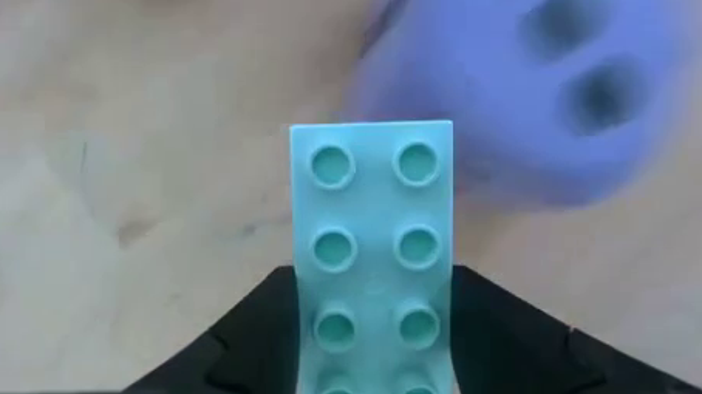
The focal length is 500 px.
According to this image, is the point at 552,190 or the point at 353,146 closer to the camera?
the point at 353,146

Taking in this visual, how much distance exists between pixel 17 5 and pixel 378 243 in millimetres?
167

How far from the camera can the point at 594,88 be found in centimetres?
13.4

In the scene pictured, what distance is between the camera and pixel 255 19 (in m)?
0.19

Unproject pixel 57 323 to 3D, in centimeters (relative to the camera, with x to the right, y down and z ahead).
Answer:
(-10.6, 4.6, 17.4)

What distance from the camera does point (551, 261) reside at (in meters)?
0.22

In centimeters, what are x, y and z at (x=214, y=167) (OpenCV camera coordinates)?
(-5.2, -1.1, 18.8)

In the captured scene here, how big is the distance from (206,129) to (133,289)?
0.07m

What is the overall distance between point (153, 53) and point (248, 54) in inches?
1.39

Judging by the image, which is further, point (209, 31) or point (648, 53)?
point (209, 31)

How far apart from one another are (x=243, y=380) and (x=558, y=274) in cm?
19.1

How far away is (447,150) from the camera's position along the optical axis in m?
0.10

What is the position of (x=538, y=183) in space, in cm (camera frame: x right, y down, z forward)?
(4.9, -0.4, 13.5)

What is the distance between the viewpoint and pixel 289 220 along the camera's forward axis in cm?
19.4

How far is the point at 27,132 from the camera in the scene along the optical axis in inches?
6.83

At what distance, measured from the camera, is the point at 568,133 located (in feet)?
0.43

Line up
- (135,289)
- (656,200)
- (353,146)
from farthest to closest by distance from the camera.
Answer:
(656,200) > (135,289) > (353,146)

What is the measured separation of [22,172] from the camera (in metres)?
0.17

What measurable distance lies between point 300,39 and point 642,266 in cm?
18.0

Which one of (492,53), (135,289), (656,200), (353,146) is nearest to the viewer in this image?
(353,146)

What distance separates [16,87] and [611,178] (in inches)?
7.72

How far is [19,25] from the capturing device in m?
0.17

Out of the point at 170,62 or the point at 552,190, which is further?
the point at 170,62
